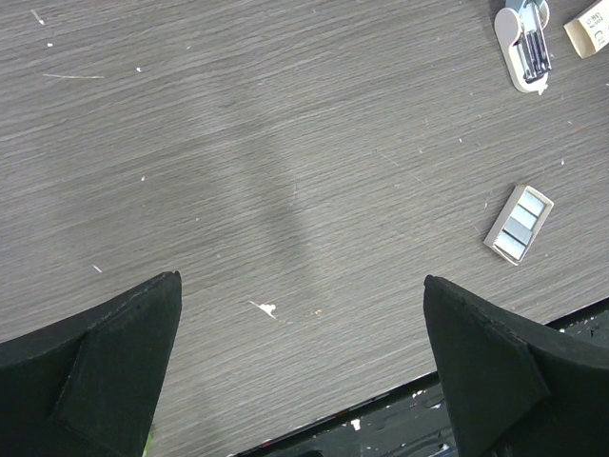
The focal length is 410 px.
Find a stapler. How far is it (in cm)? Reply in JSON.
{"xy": [525, 47], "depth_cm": 30.5}
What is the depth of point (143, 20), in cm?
27.1
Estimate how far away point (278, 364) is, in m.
0.311
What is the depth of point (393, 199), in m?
0.315
